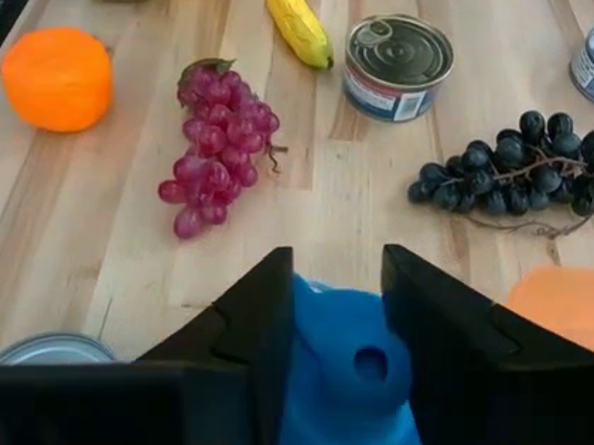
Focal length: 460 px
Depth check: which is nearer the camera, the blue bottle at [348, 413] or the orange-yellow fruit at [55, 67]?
The blue bottle is the nearer one.
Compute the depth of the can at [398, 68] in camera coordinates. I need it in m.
The camera is 0.352 metres from the can at [398, 68].
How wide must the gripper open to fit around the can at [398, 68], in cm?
Approximately 8.0 centimetres.
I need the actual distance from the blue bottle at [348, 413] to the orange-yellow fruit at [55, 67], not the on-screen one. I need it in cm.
Estimated: 30.9 centimetres.
